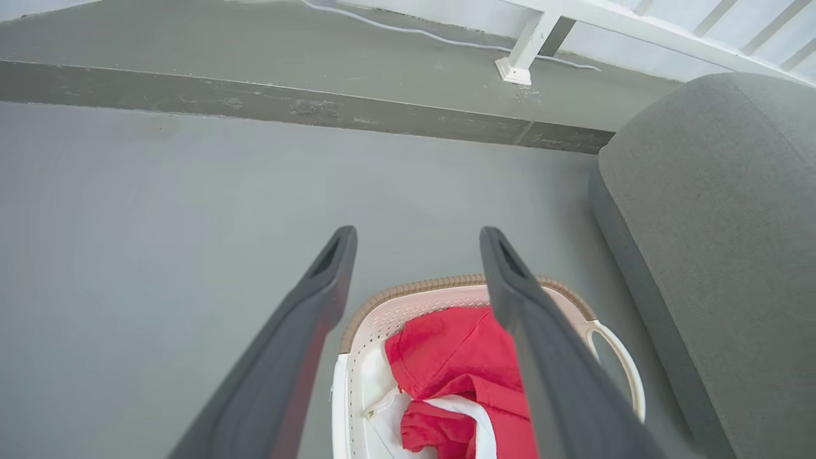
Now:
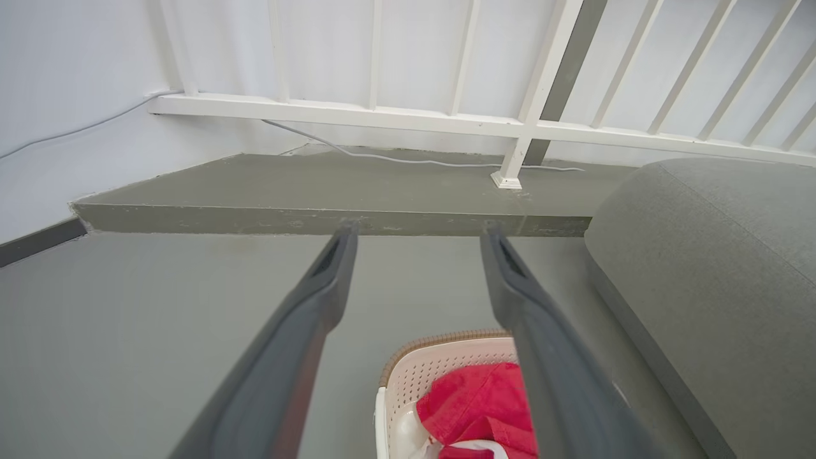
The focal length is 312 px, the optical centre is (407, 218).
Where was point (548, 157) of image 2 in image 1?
[563, 47]
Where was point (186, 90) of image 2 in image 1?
out of view
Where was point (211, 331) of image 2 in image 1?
[117, 247]
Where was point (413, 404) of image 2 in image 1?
[381, 342]
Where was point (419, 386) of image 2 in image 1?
[389, 325]
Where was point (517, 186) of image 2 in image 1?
[526, 81]
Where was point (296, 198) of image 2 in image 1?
[232, 64]
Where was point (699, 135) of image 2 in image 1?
[744, 47]
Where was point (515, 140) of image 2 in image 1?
[539, 15]
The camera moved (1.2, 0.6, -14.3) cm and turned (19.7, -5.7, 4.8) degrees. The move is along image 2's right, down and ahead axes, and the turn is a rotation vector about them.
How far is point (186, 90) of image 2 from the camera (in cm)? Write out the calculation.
Match in image 1: out of view, so can't triangulate
Estimated depth ≈ 62.7 cm
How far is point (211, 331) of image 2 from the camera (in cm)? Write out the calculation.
Match in image 1: (117, 247)
Lens distortion: too large to triangulate
Estimated depth ≈ 51.8 cm
